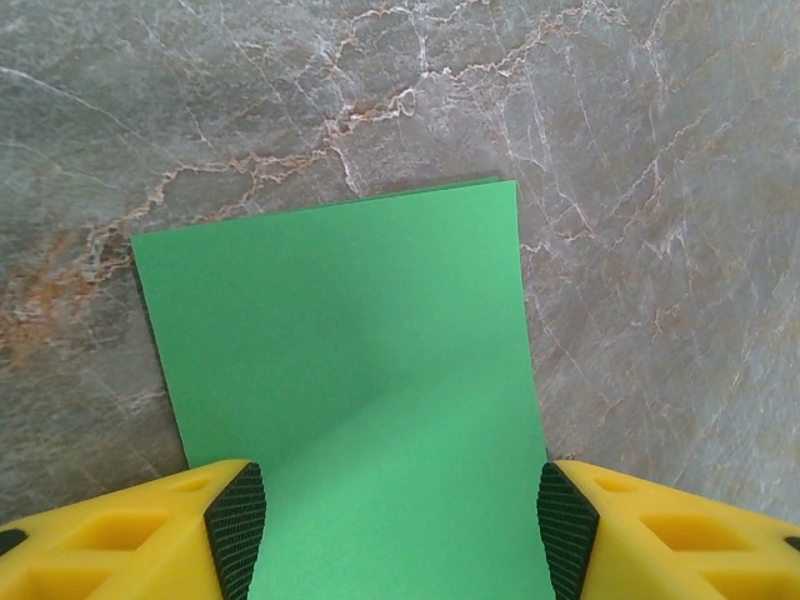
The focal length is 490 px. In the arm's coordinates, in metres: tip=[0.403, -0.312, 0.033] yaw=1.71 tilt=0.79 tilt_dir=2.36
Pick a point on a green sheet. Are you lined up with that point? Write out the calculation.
Green sheet: at (343, 343)
Spot straight below the gripper: (349, 459)
Error right in the image ≈ -0.001 m
Error up in the image ≈ 0.025 m
Image right, in the arm's axes = (cos(yaw), sin(yaw)) = (cos(1.71), sin(1.71)) = (-0.139, 0.990)
Image up, in the arm's axes = (-sin(yaw), cos(yaw)) = (-0.990, -0.139)
Move = error right × image right + error up × image up = -0.001 × (-0.139, 0.990) + 0.025 × (-0.990, -0.139) = (-0.025, -0.004) m
Goal = tip + move = (0.403, -0.312) + (-0.025, -0.004) = (0.378, -0.316) m
Length of the move = √((-0.025)² + (-0.004)²) = 0.025 m
Lined up (within 0.02 m)? 0.025 ≥ 0.02, so no
